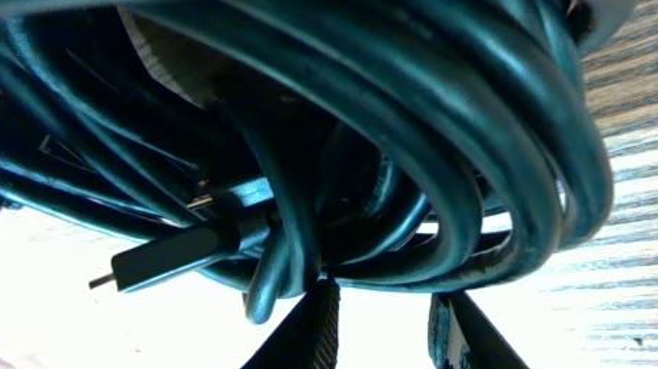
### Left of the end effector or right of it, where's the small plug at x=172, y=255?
left

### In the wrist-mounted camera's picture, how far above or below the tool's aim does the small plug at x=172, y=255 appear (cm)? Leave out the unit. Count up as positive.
+1.1

